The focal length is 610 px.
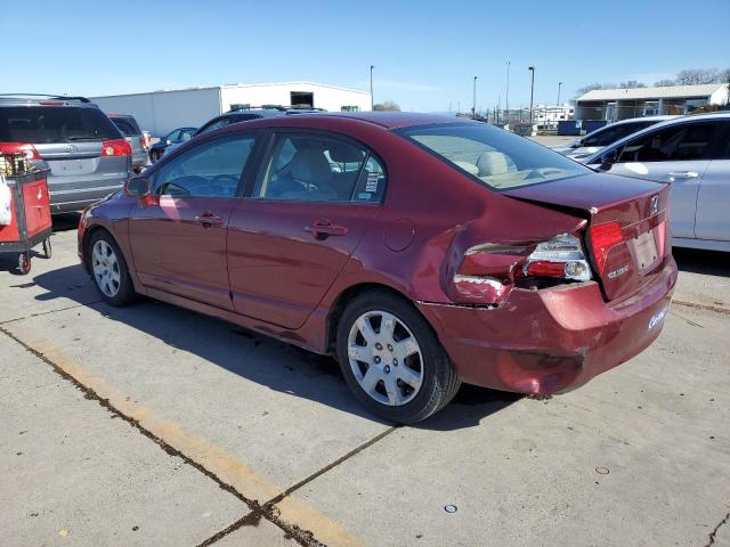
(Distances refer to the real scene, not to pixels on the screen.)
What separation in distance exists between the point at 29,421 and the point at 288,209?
6.20 ft

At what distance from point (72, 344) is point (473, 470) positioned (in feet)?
10.5

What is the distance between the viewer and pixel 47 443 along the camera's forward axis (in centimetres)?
316

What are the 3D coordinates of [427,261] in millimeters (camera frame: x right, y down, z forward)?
(298, -57, 2898)

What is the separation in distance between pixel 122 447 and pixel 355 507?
1312 mm

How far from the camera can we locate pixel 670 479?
2760 mm

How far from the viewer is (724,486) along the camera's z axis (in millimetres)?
2709

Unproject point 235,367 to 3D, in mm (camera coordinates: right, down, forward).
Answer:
(-869, 632, 4062)

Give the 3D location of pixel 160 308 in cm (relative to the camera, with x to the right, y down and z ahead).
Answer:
(-181, 31, 535)

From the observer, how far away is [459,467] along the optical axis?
2.87 m

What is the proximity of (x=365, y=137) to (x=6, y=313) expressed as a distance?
12.6ft

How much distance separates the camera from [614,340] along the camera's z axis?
9.34 ft

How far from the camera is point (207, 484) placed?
2789mm

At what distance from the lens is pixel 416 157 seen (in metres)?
3.17

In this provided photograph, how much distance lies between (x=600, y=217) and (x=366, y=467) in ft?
5.25

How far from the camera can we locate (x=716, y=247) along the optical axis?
6043mm

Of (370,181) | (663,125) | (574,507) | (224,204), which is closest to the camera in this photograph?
(574,507)

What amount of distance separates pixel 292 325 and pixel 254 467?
974mm

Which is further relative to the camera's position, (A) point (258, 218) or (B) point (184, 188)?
(B) point (184, 188)

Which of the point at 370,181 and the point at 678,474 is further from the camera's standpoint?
the point at 370,181

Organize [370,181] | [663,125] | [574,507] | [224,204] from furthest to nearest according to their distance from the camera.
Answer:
[663,125] > [224,204] > [370,181] > [574,507]

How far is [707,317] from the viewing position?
4.86 m

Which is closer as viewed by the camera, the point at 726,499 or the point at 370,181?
the point at 726,499
